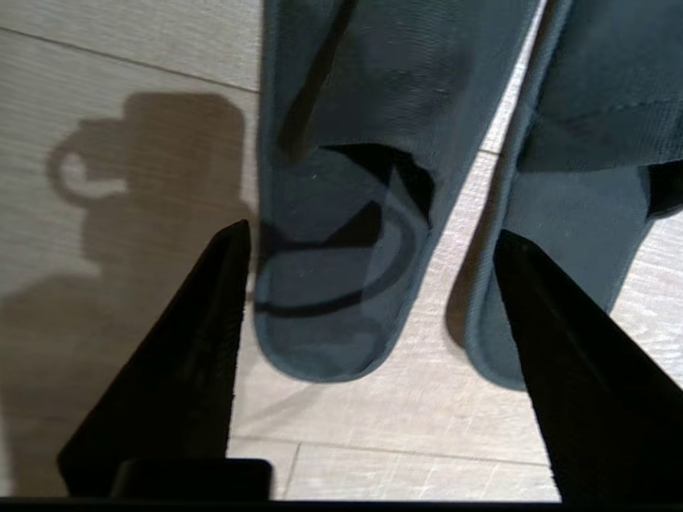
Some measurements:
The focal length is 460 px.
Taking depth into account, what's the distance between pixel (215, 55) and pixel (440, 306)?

164 millimeters

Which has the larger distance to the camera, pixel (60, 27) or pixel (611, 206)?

pixel (611, 206)

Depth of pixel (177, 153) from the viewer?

196 millimeters

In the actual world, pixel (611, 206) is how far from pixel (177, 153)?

206 millimeters

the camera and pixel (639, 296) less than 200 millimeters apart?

no

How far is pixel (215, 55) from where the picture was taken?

181 millimeters

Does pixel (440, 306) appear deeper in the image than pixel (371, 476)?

no

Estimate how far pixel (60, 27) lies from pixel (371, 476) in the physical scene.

292 millimeters

